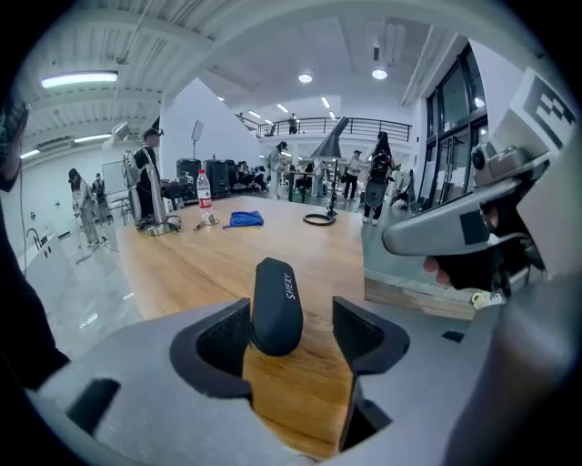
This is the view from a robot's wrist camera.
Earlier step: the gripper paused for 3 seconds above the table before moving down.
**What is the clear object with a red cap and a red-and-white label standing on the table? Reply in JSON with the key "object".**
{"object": "bottle"}

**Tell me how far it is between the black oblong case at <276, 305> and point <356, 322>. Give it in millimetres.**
100 millimetres

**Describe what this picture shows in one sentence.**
A wide-angle gripper view shows a wooden table with several items on it in a bright, spacious room with people in the background.

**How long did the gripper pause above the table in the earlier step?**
3 seconds

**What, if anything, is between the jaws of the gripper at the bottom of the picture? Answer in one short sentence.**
A dark oblong case with light lettering is between the open jaws.

